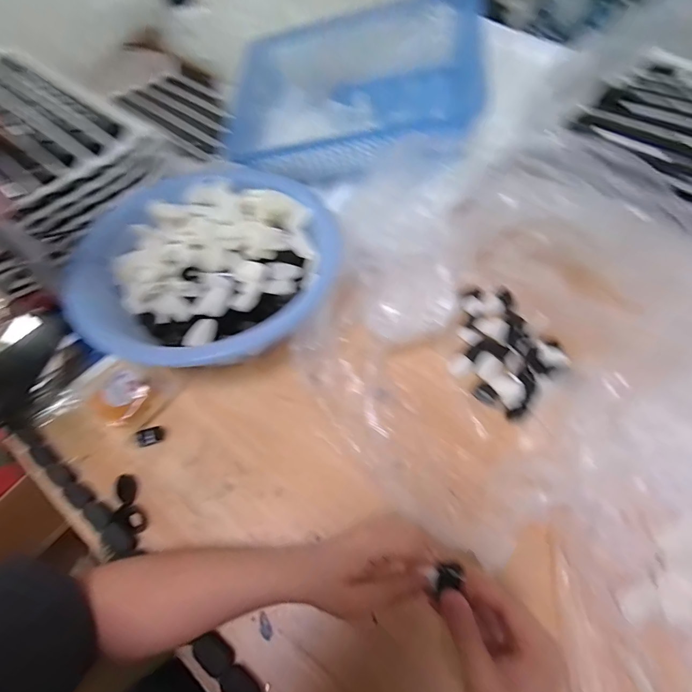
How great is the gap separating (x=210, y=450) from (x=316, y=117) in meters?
0.64

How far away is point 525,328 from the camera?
0.49 metres

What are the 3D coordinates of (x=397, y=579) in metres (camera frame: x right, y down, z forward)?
(0.039, 0.177, 0.271)

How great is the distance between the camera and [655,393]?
1.250 ft

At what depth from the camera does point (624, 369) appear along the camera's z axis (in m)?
0.40

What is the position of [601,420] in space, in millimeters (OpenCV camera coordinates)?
(274, 80, 385)

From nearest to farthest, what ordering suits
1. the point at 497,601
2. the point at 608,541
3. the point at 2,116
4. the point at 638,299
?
the point at 497,601
the point at 608,541
the point at 638,299
the point at 2,116

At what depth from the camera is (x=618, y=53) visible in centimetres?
62.3

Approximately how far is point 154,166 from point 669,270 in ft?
2.54

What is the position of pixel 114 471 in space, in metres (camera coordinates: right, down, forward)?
(-0.279, 0.151, 0.432)

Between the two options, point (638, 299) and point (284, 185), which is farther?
point (284, 185)

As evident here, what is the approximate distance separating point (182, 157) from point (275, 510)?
64.4 cm

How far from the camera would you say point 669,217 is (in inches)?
15.89

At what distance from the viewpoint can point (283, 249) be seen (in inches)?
20.94

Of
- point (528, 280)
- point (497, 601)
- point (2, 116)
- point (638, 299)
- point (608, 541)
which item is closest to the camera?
point (497, 601)

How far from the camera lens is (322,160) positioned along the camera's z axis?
58.0 cm

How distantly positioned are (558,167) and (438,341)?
0.27 metres

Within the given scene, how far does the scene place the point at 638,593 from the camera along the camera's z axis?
0.34 metres

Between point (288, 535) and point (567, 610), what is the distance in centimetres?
27.8

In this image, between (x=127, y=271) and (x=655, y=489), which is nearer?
(x=655, y=489)

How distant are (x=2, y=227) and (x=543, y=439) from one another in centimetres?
77.3

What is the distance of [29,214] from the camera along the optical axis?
524mm

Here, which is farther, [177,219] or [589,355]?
[177,219]
